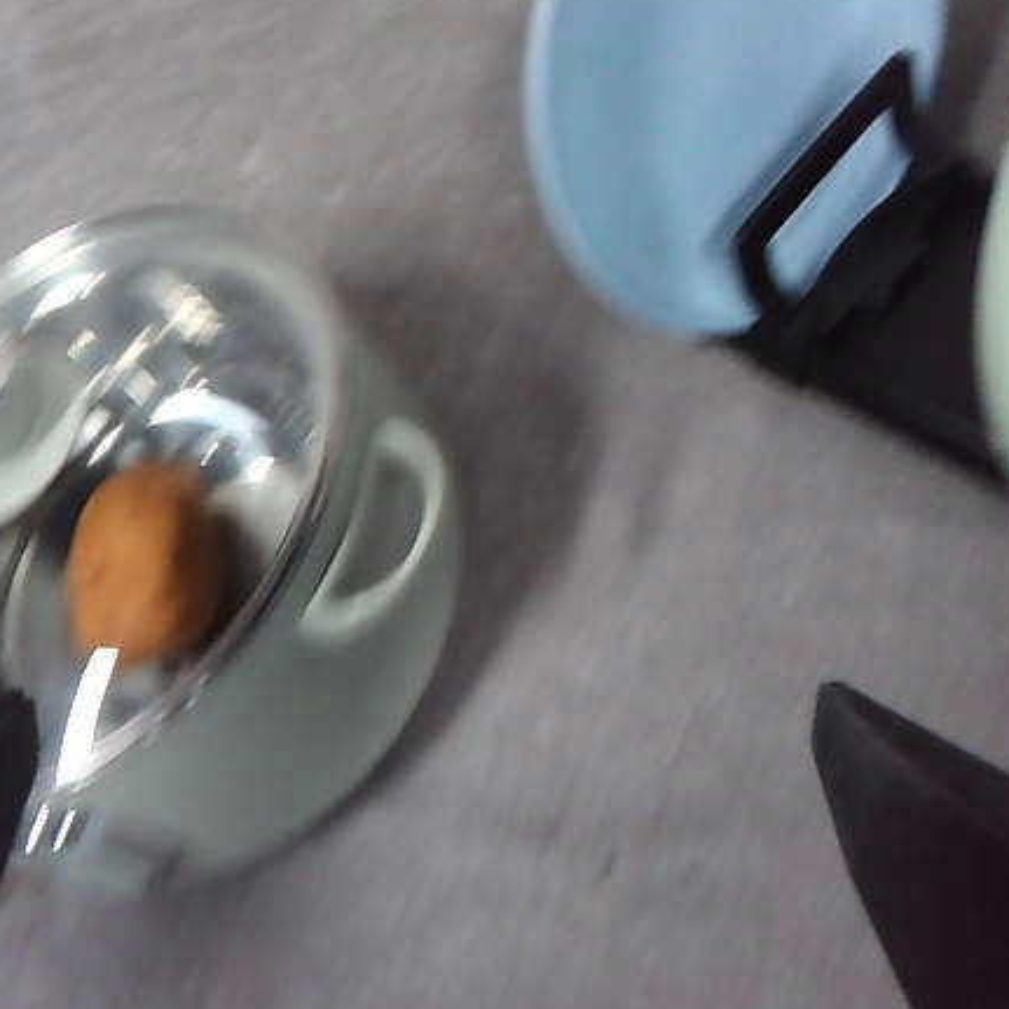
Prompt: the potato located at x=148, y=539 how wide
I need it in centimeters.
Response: Approx. 6.0 centimeters

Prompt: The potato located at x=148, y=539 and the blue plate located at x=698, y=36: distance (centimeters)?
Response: Approx. 29.1 centimeters

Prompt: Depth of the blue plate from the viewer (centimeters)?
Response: Approx. 41.3 centimeters

